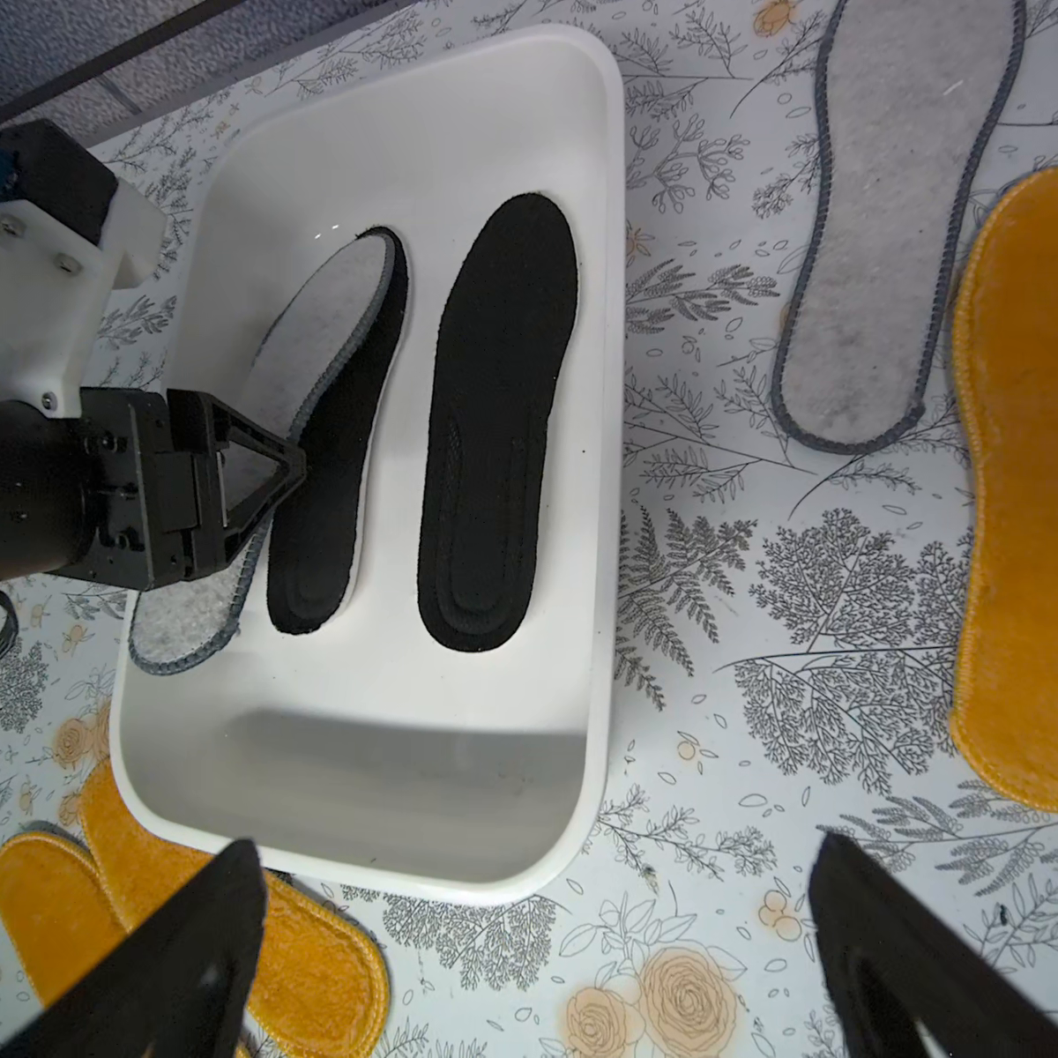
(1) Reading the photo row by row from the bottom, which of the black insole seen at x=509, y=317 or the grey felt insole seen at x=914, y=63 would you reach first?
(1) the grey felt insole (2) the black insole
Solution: 2
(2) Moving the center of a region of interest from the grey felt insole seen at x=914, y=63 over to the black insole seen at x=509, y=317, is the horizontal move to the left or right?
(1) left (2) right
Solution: 1
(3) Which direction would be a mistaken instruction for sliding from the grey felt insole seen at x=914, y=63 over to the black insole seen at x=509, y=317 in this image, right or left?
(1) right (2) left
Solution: 1
